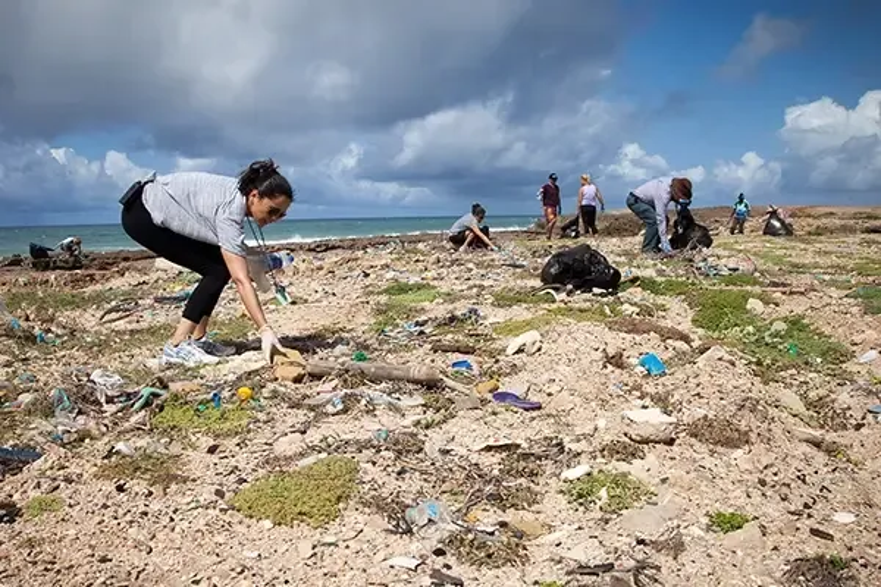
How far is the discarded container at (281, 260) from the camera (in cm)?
627.0
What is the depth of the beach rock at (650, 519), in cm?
348.0
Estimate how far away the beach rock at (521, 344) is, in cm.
630.5
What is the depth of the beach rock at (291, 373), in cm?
532.4
